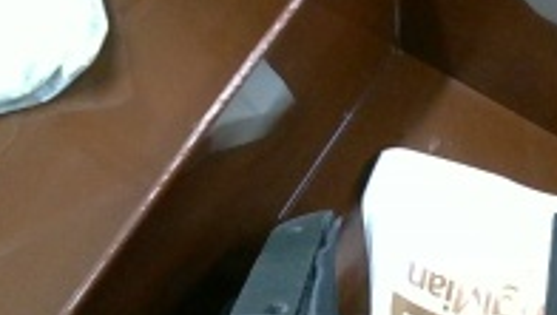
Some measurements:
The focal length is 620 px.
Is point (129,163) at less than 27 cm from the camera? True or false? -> True.
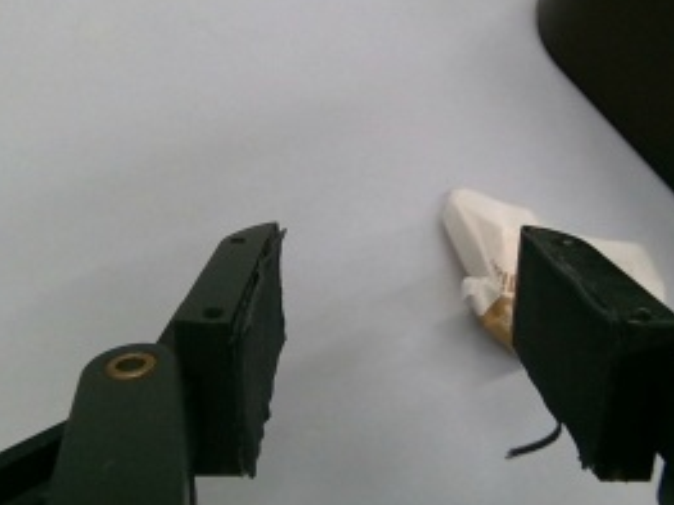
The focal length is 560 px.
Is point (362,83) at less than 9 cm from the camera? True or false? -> False.
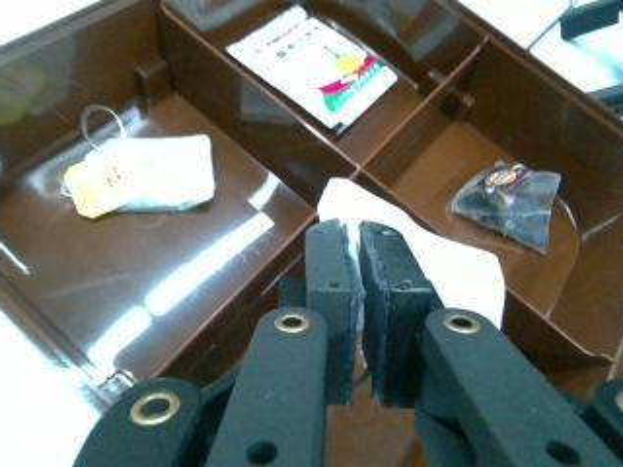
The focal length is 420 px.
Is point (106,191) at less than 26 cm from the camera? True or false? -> True.
